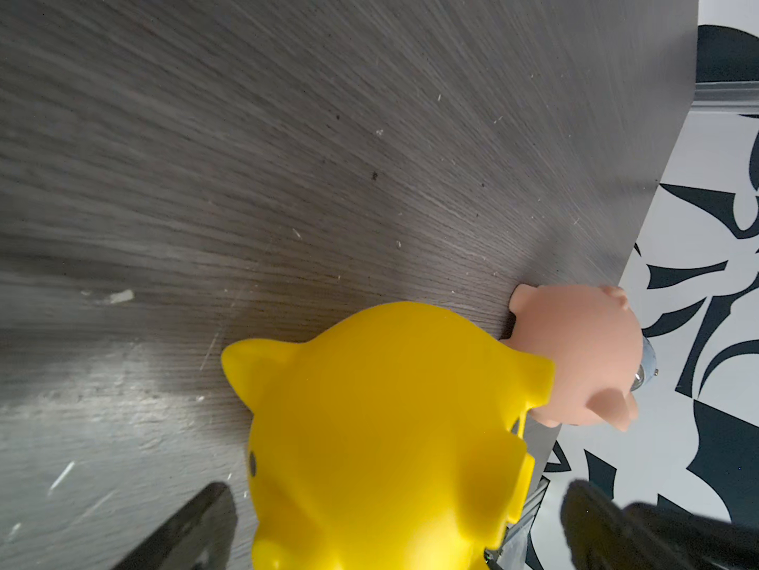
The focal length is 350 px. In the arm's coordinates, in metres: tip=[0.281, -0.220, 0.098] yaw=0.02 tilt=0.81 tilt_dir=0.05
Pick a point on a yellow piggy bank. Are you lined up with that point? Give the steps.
Yellow piggy bank: pixel (391, 464)
Where the gripper would land if lowered straight down: (249, 371)
Error right in the picture: about -0.001 m
Error up in the picture: about 0.015 m (measured parallel to the ground, though from here the point appears below the landing spot)
Picture right, in the arm's axes = (cos(yaw), sin(yaw)) = (cos(0.02), sin(0.02)) = (1.000, 0.020)
Picture up, in the arm's axes = (-sin(yaw), cos(yaw)) = (-0.020, 1.000)
Move = error right * picture right + error up * picture up = -0.001 * (1.000, 0.020) + 0.015 * (-0.020, 1.000) = (-0.001, 0.015) m
Target = tip + move = (0.281, -0.220) + (-0.001, 0.015) = (0.280, -0.205) m
Length of the move = sqrt((-0.001)^2 + 0.015^2) = 0.015 m
Lined up (within 0.02 m)? 0.015 < 0.02, so yes
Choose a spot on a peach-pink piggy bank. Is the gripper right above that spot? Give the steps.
Peach-pink piggy bank: pixel (577, 324)
Where the gripper would land if lowered straight down: (249, 371)
Error right in the picture: about 0.224 m
Error up in the picture: about -0.046 m (measured parallel to the ground, though from here the point appears above the landing spot)
Picture right, in the arm's axes = (cos(yaw), sin(yaw)) = (cos(0.02), sin(0.02)) = (1.000, 0.020)
Picture up, in the arm's axes = (-sin(yaw), cos(yaw)) = (-0.020, 1.000)
Move = error right * picture right + error up * picture up = 0.224 * (1.000, 0.020) + (-0.046) * (-0.020, 1.000) = (0.225, -0.042) m
Target = tip + move = (0.281, -0.220) + (0.225, -0.042) = (0.506, -0.262) m
Length of the move = sqrt(0.225^2 + (-0.042)^2) = 0.229 m
Lined up (within 0.02 m)? 0.229 >= 0.02, so no
